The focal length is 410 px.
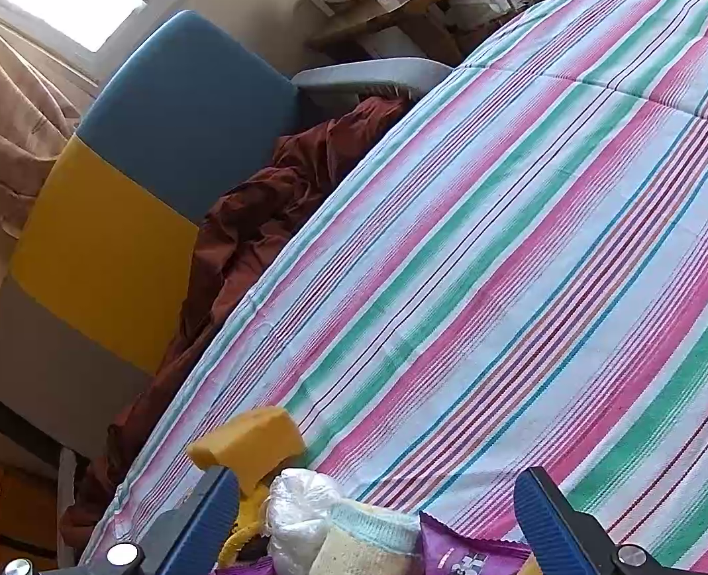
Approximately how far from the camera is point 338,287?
0.316 m

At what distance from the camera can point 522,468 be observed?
157mm

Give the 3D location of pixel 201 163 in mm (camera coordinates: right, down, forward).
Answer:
(-324, -274, 804)

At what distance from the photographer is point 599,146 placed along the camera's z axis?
0.222 meters

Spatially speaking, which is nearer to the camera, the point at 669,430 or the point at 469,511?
the point at 669,430

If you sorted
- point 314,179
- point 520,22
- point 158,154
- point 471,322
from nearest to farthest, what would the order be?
point 471,322, point 520,22, point 314,179, point 158,154

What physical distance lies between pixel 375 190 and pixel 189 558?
32.5 centimetres

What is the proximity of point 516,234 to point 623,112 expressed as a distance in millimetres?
130

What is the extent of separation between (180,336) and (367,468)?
1.506ft

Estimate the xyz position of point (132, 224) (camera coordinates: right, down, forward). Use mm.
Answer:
(-483, -154, 796)

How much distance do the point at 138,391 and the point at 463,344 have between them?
3.132 feet

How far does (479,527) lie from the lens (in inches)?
6.06

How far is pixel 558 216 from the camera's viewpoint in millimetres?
218

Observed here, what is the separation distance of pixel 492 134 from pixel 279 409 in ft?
0.850

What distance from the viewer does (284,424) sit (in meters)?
0.246

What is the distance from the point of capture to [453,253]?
257mm

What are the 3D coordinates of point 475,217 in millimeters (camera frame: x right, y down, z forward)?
(80, -48, 261)

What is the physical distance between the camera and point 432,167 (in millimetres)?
321

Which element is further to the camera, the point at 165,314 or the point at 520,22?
the point at 165,314

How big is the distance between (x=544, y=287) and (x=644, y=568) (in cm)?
16.6

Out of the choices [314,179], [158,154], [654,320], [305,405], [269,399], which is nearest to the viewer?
[654,320]

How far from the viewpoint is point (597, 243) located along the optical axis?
0.628 feet

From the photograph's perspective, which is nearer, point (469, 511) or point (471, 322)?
point (469, 511)
